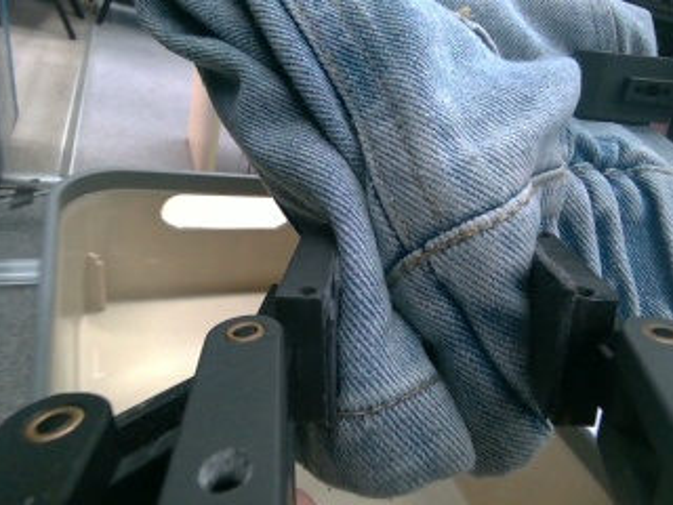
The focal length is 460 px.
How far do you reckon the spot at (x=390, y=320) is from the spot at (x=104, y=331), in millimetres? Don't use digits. Two hundred forty-two millimetres
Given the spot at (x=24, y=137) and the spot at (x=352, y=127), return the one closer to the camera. The spot at (x=352, y=127)
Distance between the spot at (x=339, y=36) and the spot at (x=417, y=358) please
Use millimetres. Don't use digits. Sixty-two millimetres
